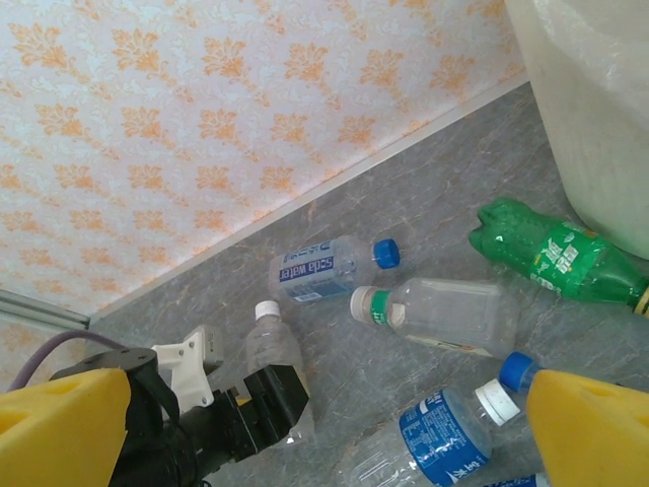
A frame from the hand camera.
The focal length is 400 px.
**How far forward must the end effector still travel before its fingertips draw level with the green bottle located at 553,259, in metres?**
about 0.215 metres

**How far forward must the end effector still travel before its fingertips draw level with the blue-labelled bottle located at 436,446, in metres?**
about 0.135 metres

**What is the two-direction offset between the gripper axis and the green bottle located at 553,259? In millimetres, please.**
right 184 millimetres, down 83 millimetres

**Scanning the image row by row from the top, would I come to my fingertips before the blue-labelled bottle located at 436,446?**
yes

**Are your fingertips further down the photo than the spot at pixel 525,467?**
no

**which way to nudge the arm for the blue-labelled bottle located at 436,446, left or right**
right

